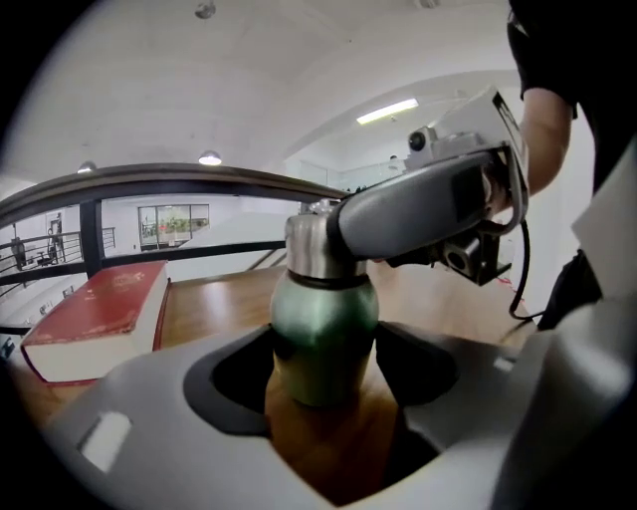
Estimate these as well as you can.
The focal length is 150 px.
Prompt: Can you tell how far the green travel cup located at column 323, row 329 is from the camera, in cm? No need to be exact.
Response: 8

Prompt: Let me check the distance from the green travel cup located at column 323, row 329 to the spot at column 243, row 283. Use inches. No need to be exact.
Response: 10

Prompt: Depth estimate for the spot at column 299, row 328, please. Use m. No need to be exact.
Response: 0.08

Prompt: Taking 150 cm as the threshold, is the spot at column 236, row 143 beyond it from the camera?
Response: yes

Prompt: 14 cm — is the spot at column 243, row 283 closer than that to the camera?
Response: no

